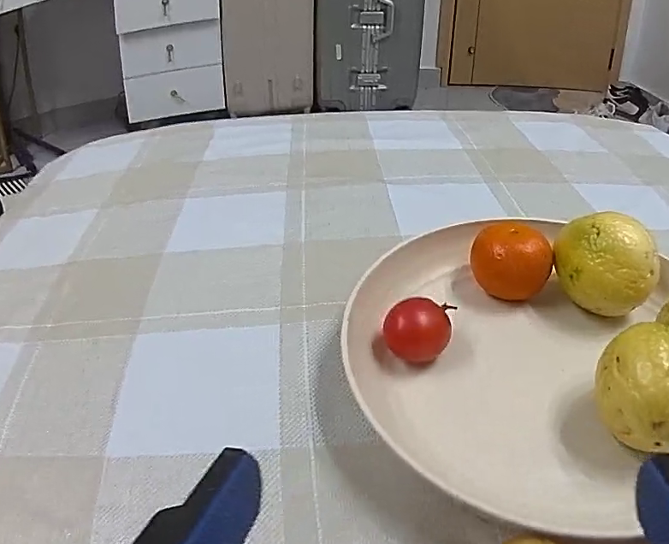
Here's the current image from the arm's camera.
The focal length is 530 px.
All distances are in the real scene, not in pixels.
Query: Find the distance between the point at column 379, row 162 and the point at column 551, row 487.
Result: around 35.3 cm
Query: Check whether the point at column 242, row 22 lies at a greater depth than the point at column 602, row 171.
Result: yes
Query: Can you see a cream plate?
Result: yes
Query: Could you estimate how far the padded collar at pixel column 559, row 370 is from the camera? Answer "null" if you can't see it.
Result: null
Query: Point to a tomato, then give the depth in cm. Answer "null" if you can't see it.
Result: column 415, row 331, 25.6 cm
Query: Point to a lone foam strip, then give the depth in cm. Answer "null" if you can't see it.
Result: null
